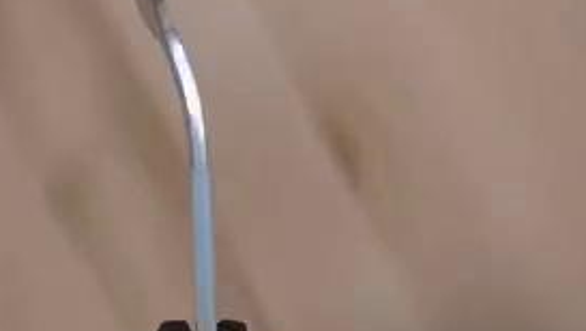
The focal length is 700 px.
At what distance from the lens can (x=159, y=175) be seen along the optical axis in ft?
0.77

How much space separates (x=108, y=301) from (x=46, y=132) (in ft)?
0.21

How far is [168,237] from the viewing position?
0.23 metres

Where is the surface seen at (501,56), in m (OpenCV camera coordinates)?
(0.060, -0.032, 0.230)

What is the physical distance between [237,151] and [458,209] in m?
0.07

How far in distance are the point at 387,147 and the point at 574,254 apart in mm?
66

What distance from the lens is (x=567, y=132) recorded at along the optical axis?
0.760 feet

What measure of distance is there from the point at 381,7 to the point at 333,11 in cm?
1.4

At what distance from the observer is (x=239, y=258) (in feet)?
0.77

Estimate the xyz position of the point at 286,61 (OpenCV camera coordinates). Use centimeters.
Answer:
(-0.3, -3.3, 23.0)

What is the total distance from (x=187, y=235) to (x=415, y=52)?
0.301 ft

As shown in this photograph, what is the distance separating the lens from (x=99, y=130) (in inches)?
9.13

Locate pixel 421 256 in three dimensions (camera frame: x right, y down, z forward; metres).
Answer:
(0.040, 0.030, 0.235)

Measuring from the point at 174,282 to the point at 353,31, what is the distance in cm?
10.0

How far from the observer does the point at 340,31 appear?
229mm

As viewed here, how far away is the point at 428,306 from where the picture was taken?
237 millimetres

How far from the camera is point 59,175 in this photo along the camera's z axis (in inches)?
9.19

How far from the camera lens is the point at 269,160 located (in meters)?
0.23
